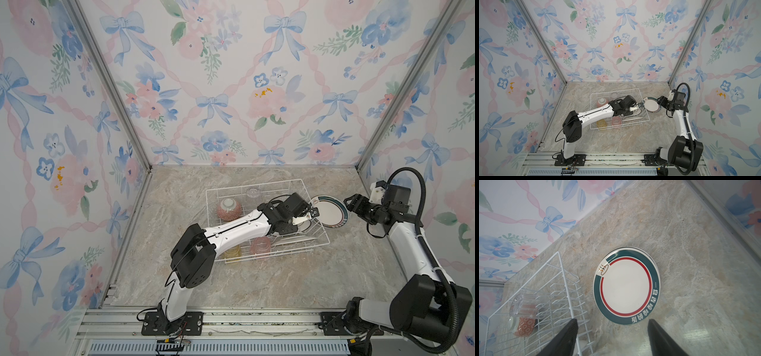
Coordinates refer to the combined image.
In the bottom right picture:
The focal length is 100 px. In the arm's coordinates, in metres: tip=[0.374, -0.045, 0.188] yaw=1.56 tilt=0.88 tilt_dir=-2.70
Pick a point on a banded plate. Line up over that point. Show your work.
Banded plate: pixel (626, 284)
Where the gripper would land: (642, 310)
Error right in the picture: about -0.038 m
Error up in the picture: about 0.057 m
Picture right, in the arm's axes = (cos(yaw), sin(yaw)) = (cos(1.56), sin(1.56)) = (0.011, 1.000)
Picture up, in the arm's axes = (-sin(yaw), cos(yaw)) = (-1.000, 0.011)
Move = error right * picture right + error up * picture up = -0.038 * (0.011, 1.000) + 0.057 * (-1.000, 0.011) = (-0.057, -0.037) m
Target = tip + move = (0.374, -0.045) + (-0.057, -0.037) = (0.317, -0.082) m
Length of the move = sqrt((-0.057)^2 + (-0.037)^2) = 0.068 m
Lined up before the move (within 0.02 m)? 0.068 >= 0.02, so no
